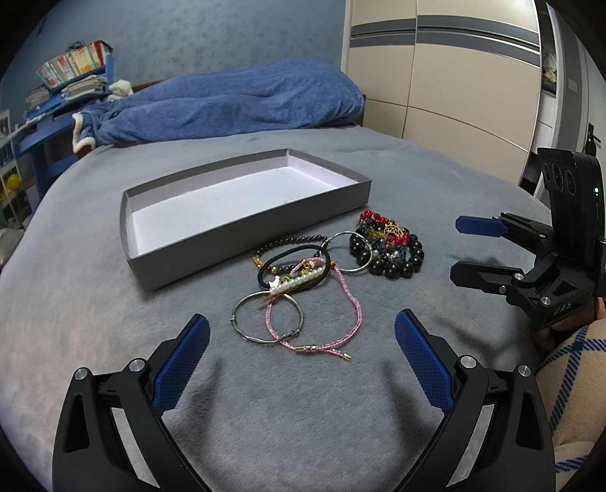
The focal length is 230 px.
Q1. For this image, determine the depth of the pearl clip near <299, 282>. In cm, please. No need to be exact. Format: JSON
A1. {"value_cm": 18}

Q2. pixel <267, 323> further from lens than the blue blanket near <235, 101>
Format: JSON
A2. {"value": false}

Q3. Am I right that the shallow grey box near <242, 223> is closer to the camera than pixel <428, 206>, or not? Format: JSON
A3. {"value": true}

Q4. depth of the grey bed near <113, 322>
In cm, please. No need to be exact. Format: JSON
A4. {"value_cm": 13}

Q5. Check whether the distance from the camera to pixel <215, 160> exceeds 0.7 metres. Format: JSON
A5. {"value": false}

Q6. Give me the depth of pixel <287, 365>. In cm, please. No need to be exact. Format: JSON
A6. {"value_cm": 13}

